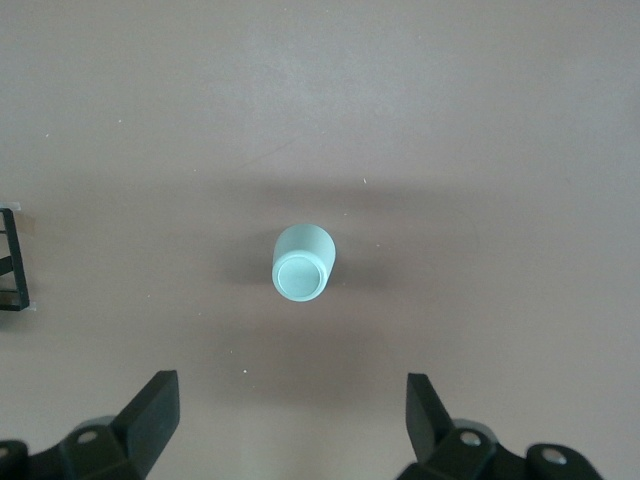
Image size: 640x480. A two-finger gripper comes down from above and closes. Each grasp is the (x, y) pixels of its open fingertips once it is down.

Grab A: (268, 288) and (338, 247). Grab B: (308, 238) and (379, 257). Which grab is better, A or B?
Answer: A

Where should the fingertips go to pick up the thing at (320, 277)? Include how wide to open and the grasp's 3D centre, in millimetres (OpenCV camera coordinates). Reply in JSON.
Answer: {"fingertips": [[266, 256], [338, 270]], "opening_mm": 78, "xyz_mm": [-22, 23, 420]}

